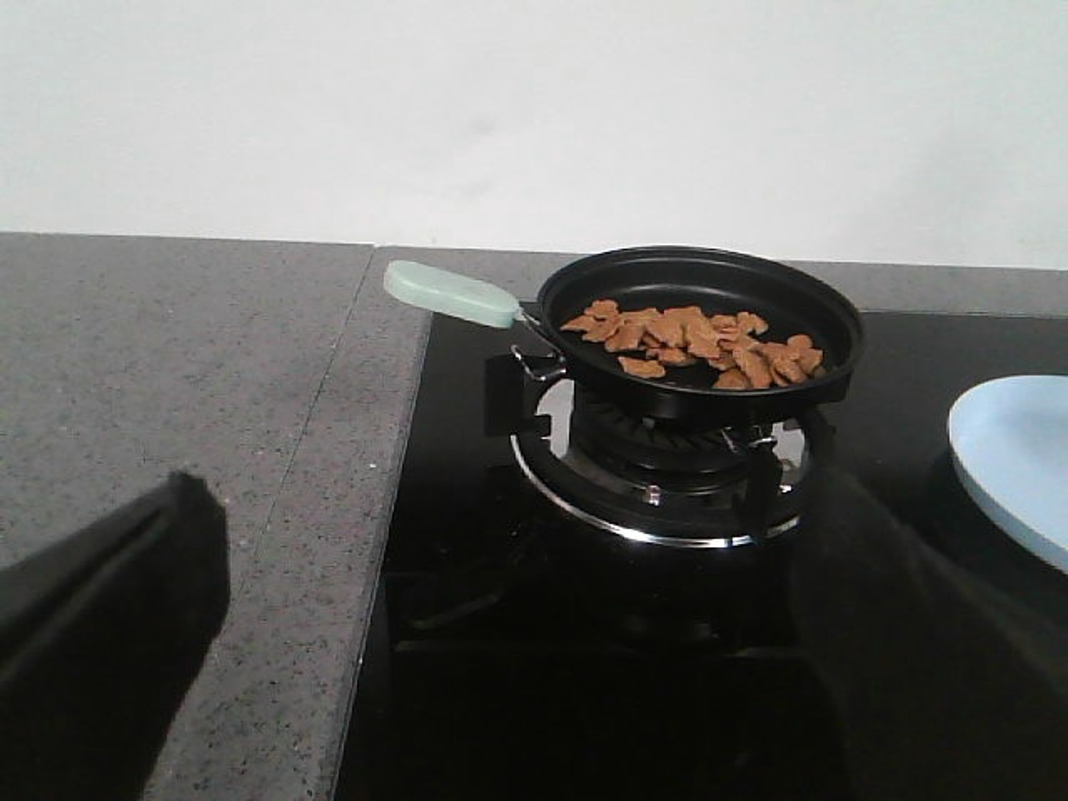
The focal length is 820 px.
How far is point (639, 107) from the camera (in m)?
0.637
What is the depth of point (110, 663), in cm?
8.0
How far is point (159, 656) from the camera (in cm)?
9.1
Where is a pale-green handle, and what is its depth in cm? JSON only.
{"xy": [421, 284], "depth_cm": 36.8}
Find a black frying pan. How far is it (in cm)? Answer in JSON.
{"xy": [725, 282], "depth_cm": 48.8}
